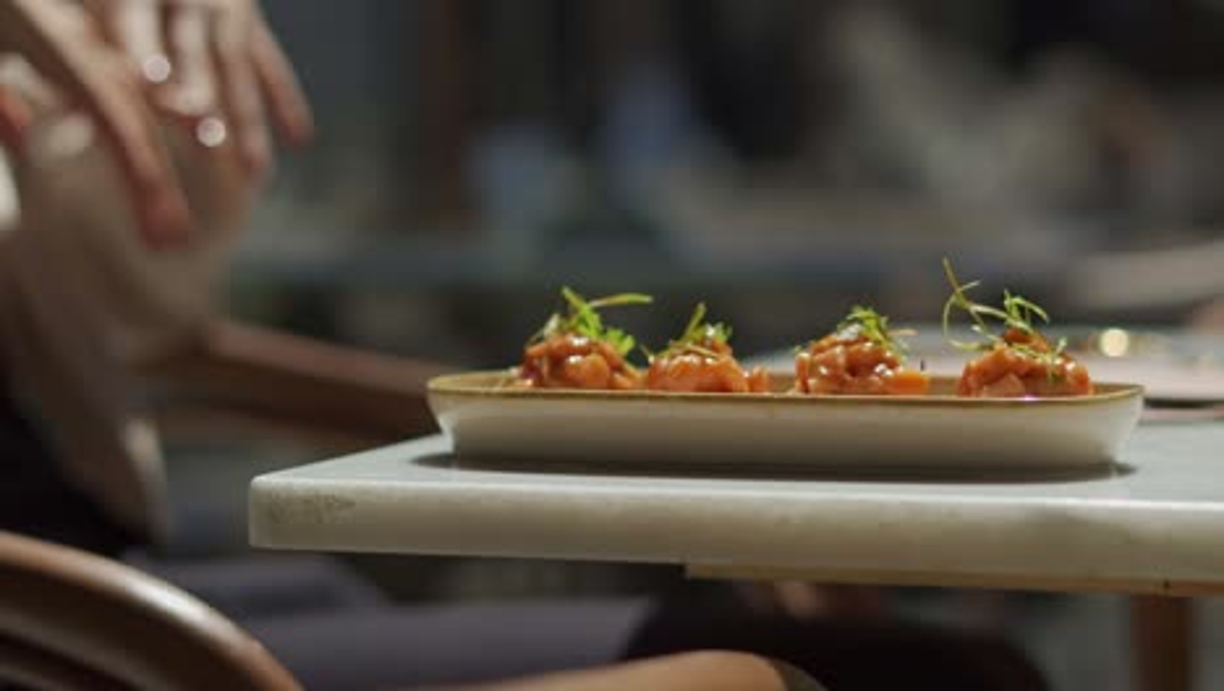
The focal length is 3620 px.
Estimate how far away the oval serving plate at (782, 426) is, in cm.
139.6
